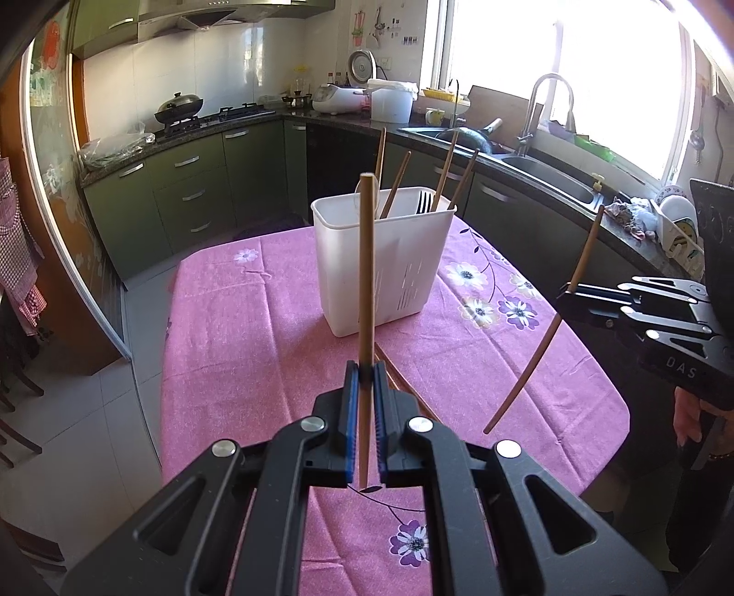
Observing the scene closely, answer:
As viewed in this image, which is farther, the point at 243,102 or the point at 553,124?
the point at 243,102

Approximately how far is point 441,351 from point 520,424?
13.4 cm

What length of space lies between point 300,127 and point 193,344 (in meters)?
1.45

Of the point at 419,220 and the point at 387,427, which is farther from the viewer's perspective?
the point at 419,220

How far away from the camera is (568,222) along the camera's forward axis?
1.951 feet

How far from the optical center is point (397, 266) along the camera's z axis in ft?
0.95

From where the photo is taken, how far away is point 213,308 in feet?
1.19

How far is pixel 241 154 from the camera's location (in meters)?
1.40

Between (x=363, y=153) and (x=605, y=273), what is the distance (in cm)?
101.8

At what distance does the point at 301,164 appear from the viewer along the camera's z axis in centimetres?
150.0

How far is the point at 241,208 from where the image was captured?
1.64 metres

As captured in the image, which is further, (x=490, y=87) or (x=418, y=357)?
(x=490, y=87)

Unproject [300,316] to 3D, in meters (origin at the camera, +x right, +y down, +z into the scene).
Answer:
(-0.083, 0.019, 0.362)

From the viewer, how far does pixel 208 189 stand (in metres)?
1.39

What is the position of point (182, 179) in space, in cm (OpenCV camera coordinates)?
(-101.8, -68.6, 123.4)

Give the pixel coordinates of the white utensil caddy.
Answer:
(385, 266)

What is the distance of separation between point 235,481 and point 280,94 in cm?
240.7

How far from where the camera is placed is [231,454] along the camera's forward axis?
6.1 centimetres

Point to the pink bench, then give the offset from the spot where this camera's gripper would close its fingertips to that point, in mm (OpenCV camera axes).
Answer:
(239, 348), offset (-152, 22, 188)
